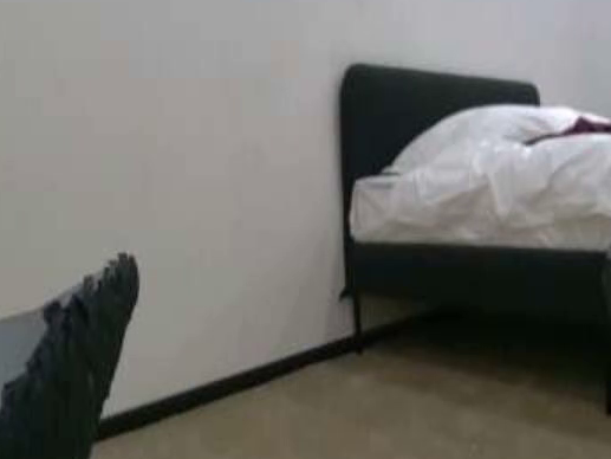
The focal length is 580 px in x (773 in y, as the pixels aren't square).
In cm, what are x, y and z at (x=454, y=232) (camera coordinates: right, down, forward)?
(47.4, 0.8, 182.2)

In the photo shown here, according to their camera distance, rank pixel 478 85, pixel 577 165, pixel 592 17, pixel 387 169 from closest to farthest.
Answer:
pixel 577 165
pixel 387 169
pixel 478 85
pixel 592 17

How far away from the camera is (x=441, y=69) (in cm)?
257.8

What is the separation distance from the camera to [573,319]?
156.8 centimetres

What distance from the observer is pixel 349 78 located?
219.3 cm

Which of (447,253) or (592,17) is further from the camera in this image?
(592,17)

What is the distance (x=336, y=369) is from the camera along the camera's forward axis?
2032 mm

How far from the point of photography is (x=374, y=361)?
82.01 inches

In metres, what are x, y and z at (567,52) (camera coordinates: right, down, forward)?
(1.510, -0.760, 3.310)

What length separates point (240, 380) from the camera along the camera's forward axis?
189.2cm

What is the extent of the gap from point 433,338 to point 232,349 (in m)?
0.850

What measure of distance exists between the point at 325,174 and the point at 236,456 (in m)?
0.953

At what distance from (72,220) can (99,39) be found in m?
0.383

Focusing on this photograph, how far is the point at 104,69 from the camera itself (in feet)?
5.409

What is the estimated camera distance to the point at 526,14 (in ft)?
9.926

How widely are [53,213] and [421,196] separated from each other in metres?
1.108

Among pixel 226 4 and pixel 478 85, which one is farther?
pixel 478 85

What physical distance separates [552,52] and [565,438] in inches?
88.98

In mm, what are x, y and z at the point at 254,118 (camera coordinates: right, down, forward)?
(-168, -274, 1963)

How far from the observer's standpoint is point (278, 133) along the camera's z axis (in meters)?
2.026

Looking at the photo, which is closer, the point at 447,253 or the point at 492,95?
the point at 447,253

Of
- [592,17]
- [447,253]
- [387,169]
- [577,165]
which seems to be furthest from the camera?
[592,17]

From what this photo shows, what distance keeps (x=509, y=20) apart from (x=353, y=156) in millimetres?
1241
